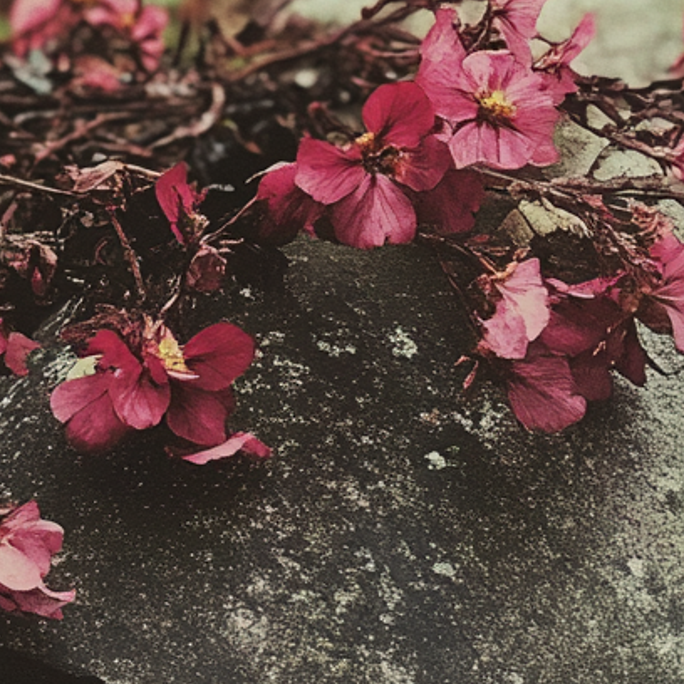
What's the range from the camera to the pink flower at (155,384), in cm? Number only.
Answer:
39.9
Tell me the distance from the camera to the flowering plant at (96,108). (in cm) Number only.
Answer:
47.2
The pink flower at (155,384) from the surface at (252,401), distance, in cm? Number only.
Answer:
3.1
In this picture, how far from the camera is the surface at (476,109), in cm? Number only.
Answer:
41.1
how far between the flowering plant at (96,108) and the surface at (512,27)
(in cm) Number only.
Answer:
10.1
Could you tell me how far apart the surface at (118,391) and the surface at (476,109) really are, in cm? Number only.
Answer:
8.8
Can you tell how far the surface at (252,401) is from the camera, in cm? Number only.
Answer:
42.3
